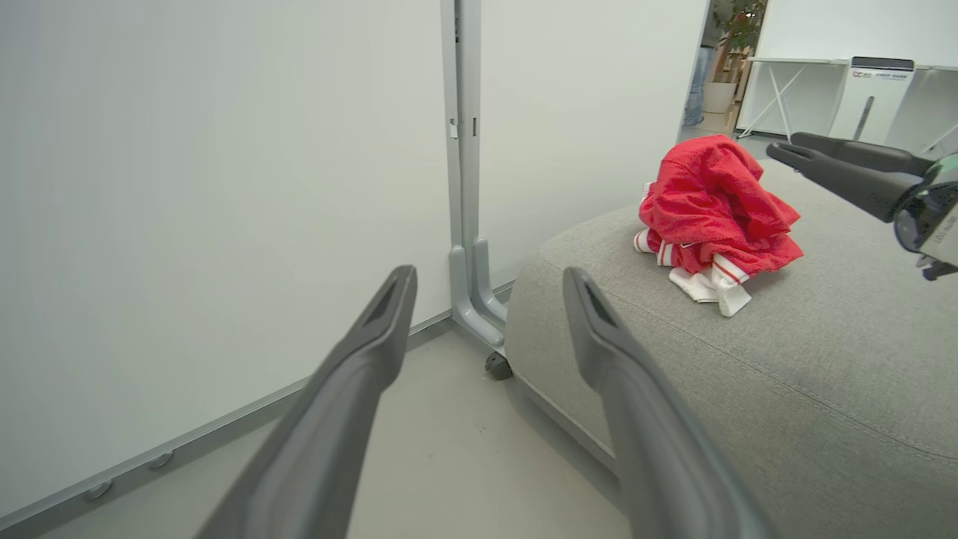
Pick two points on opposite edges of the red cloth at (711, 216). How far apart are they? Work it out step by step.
Actual span ≈ 16.0 cm
Endpoints: (665, 157), (756, 272)
Span in pixels = √((756 - 665)² + (272 - 157)²) = 147 px
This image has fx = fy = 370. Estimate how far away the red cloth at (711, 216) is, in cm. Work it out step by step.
Distance from the camera = focal length · actual span / span in pixels = 370 · 16.0 / 147 = 40.3 cm
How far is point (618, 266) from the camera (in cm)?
49.1
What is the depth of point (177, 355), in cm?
49.9
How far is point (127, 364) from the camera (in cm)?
46.3
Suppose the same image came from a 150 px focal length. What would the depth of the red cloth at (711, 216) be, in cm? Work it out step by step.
Distance from the camera = focal length · actual span / span in pixels = 150 · 16.0 / 147 = 16.3 cm
